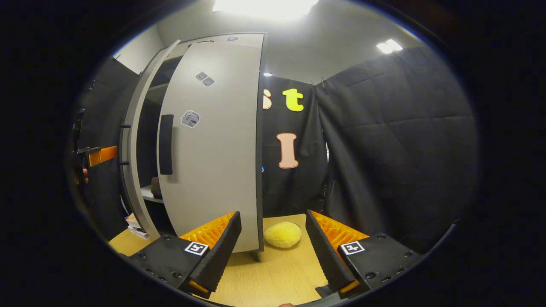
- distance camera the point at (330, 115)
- 105.4 centimetres
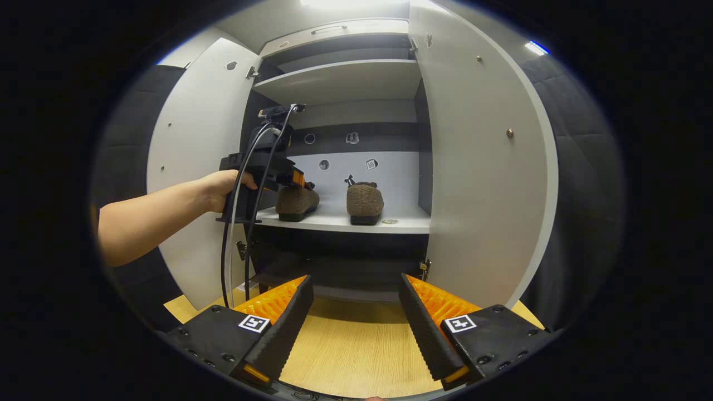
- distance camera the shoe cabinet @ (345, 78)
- 38.7 centimetres
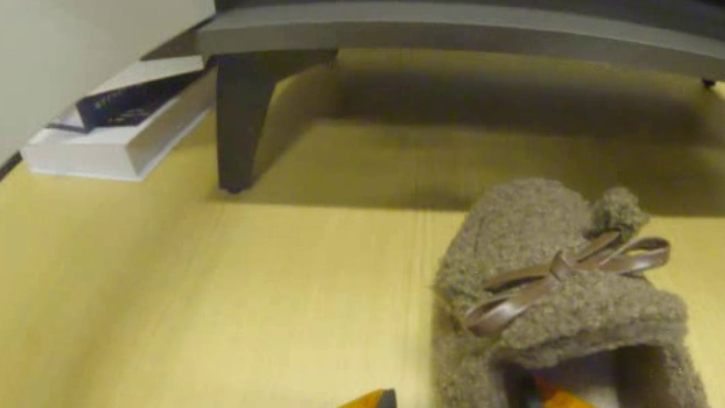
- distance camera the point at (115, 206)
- 26.2 centimetres
